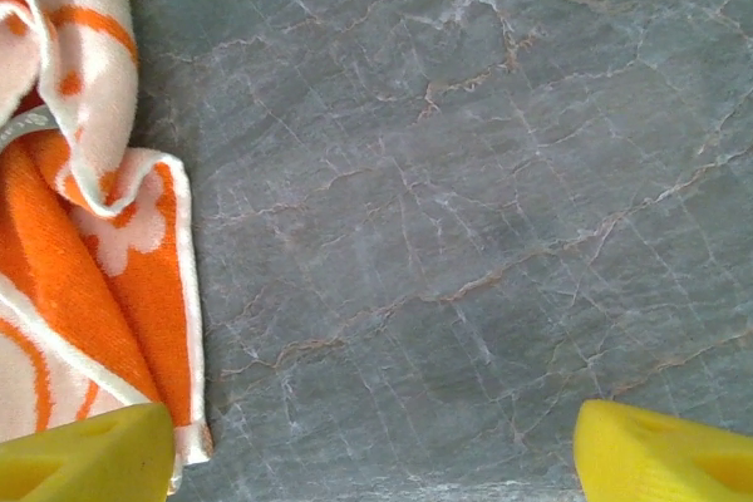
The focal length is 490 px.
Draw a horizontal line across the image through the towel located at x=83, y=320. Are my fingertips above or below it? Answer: below
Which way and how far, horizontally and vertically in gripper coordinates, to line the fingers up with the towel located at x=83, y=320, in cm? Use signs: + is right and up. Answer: (-11.3, -3.9)
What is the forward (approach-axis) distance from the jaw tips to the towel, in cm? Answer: 8.9
